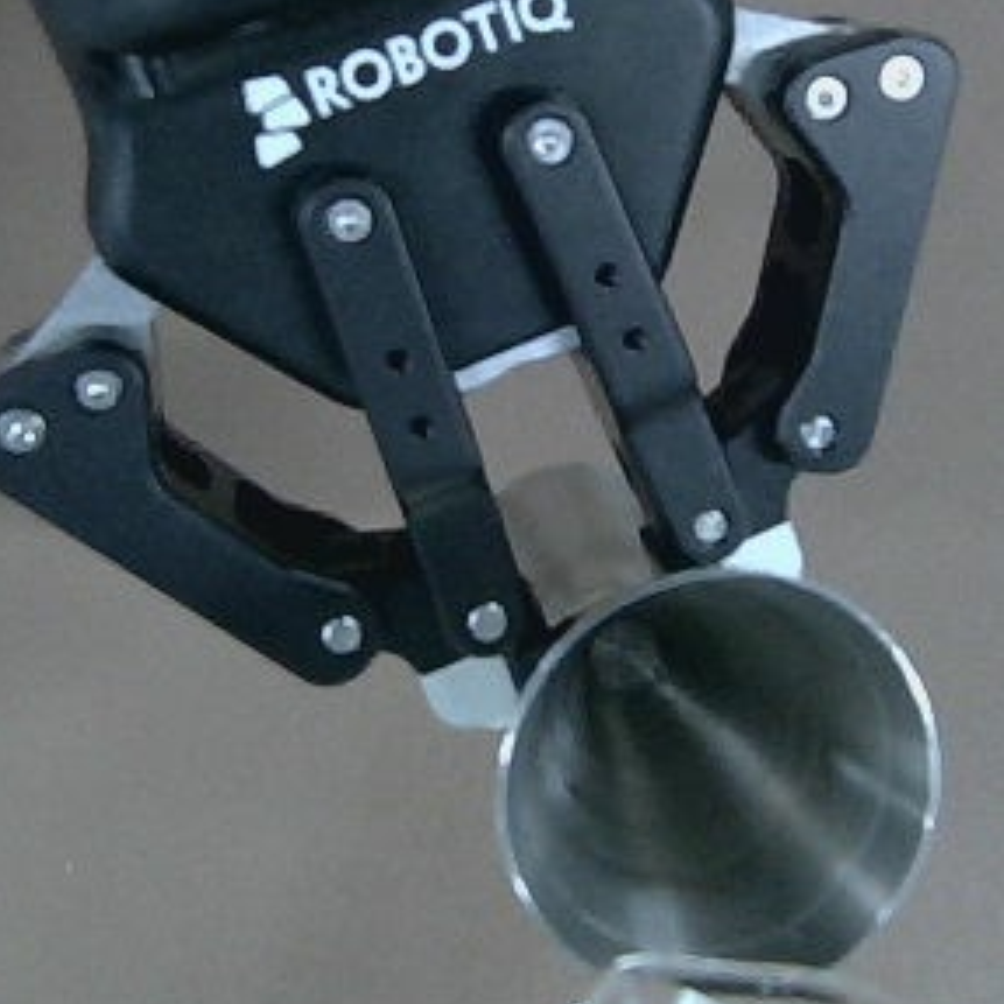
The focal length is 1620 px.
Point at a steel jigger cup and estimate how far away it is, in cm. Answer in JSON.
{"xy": [722, 743], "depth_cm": 20.6}
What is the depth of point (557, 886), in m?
0.178
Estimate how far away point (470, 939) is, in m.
0.366
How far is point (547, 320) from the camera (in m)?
0.202
